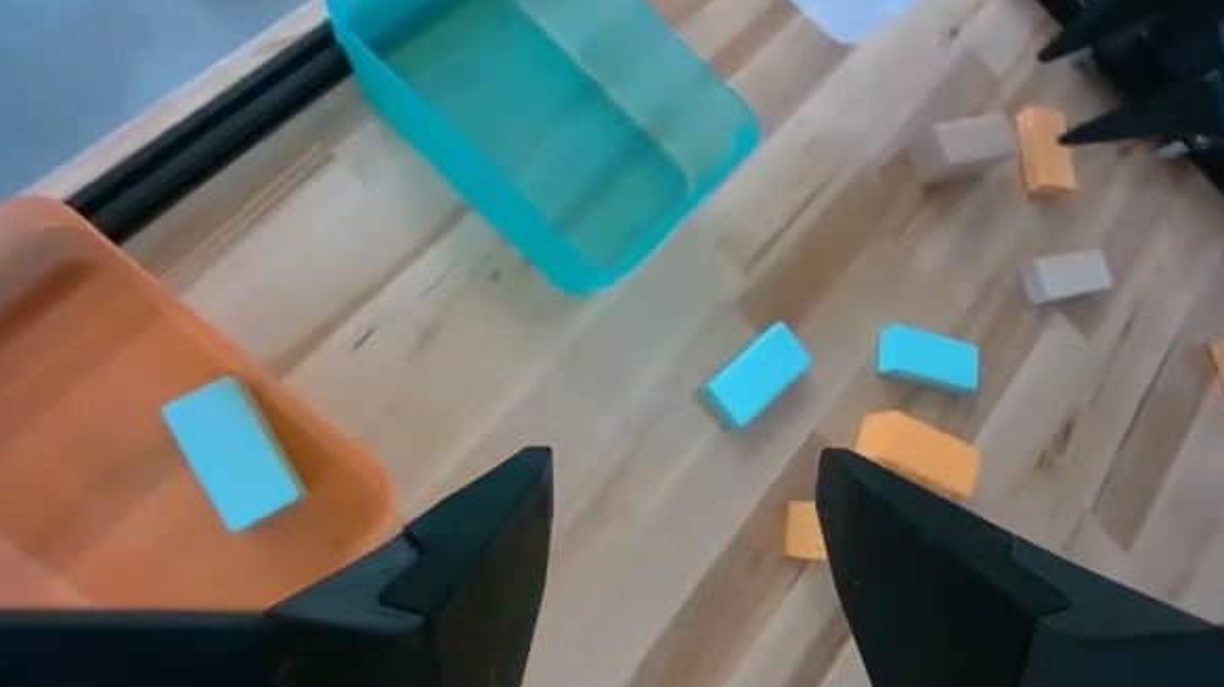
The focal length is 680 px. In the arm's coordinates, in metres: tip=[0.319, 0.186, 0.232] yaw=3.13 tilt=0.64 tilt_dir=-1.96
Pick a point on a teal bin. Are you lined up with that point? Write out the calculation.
Teal bin: at (550, 128)
Spot straight below the gripper: (529, 515)
Error right in the picture ~ 0.005 m
Error up in the picture ~ 0.213 m
Picture right, in the arm's axes = (cos(yaw), sin(yaw)) = (cos(3.13), sin(3.13)) = (-1.000, 0.012)
Picture up, in the arm's axes = (-sin(yaw), cos(yaw)) = (-0.012, -1.000)
Move = error right * picture right + error up * picture up = 0.005 * (-1.000, 0.012) + 0.213 * (-0.012, -1.000) = (-0.008, -0.213) m
Target = tip + move = (0.319, 0.186) + (-0.008, -0.213) = (0.311, -0.027) m
Distance to move = sqrt((-0.008)**2 + (-0.213)**2) = 0.213 m
Lined up (within 0.02 m)? 0.213 >= 0.02, so no
